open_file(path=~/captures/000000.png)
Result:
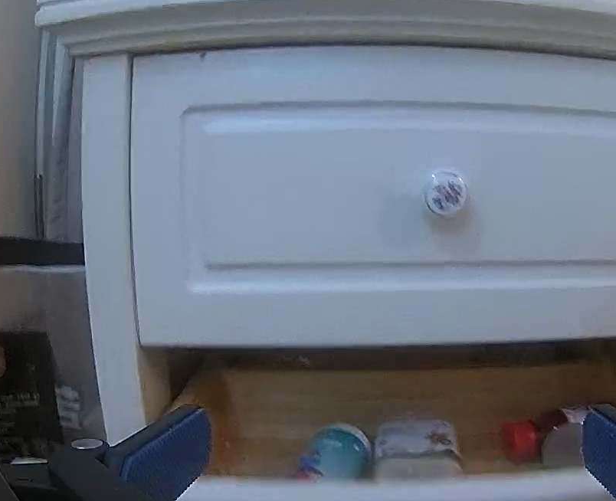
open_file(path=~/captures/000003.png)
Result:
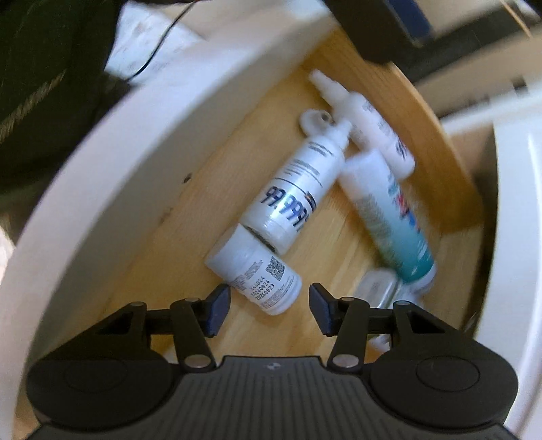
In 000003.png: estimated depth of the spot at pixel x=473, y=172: 24.1 centimetres
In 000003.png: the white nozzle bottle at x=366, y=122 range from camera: 21.6 centimetres
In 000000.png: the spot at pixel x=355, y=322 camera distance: 36.3 centimetres
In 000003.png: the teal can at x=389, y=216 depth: 21.4 centimetres
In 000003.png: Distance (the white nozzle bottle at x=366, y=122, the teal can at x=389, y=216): 9.4 centimetres
